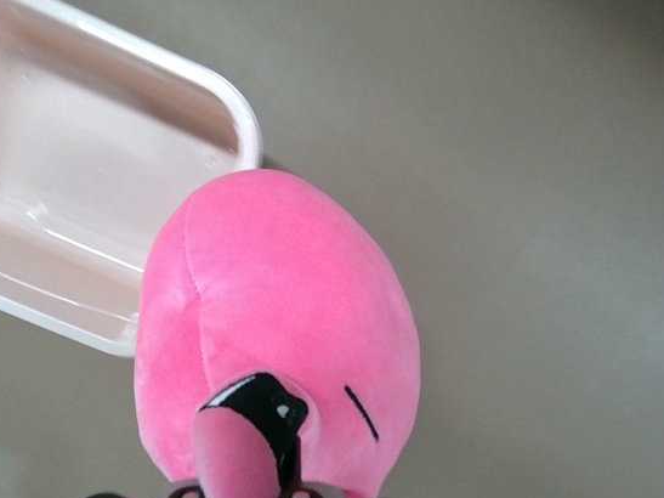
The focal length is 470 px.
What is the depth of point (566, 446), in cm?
55.1
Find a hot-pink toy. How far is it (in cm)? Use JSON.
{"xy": [277, 333], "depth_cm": 18.2}
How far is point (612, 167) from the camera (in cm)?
48.6
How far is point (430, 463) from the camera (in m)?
0.56
